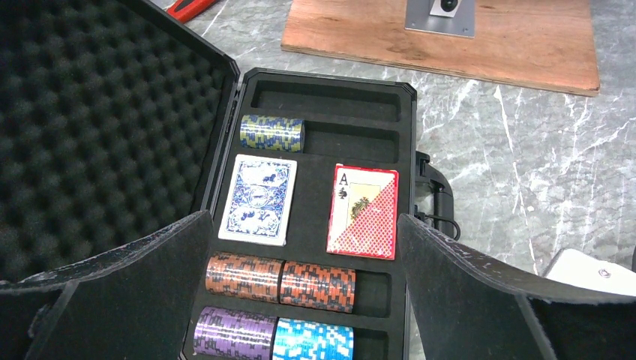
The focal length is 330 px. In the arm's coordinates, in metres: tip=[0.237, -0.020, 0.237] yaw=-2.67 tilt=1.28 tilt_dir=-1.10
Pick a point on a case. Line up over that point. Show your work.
Case: at (113, 75)
Going straight down, the gripper lands at: (308, 267)
Offset right in the picture ~ -0.191 m
Offset up in the picture ~ 0.168 m
Picture right, in the arm's axes = (cos(yaw), sin(yaw)) = (cos(-2.67), sin(-2.67)) = (-0.891, -0.454)
Picture up, in the arm's axes = (-sin(yaw), cos(yaw)) = (0.454, -0.891)
Move = offset right * picture right + offset up * picture up = -0.191 * (-0.891, -0.454) + 0.168 * (0.454, -0.891) = (0.246, -0.063) m
New position = tip + move = (0.237, -0.020) + (0.246, -0.063) = (0.483, -0.083) m
Distance to move = sqrt(0.246**2 + (-0.063)**2) = 0.254 m
Lined up already (within 0.02 m)? 0.254 >= 0.02, so no
